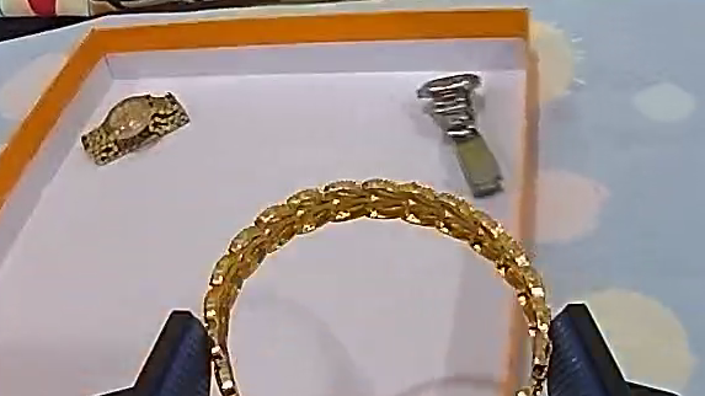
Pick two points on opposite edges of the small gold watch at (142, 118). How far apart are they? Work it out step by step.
Actual size ≈ 4.7 cm
Endpoints: (84, 152), (177, 99)
Apparent size = sqrt((177 - 84)^2 + (152 - 99)^2) = 107 px
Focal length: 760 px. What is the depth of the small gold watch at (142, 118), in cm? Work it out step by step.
Distance from the camera = focal length * actual size / apparent size = 760 * 4.7 / 107 = 33.4 cm
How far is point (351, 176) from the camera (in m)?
0.288
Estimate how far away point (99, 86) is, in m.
0.348
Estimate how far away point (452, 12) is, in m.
0.309
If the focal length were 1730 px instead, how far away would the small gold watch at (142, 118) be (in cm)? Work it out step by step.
Distance from the camera = focal length * actual size / apparent size = 1730 * 4.7 / 107 = 76.0 cm
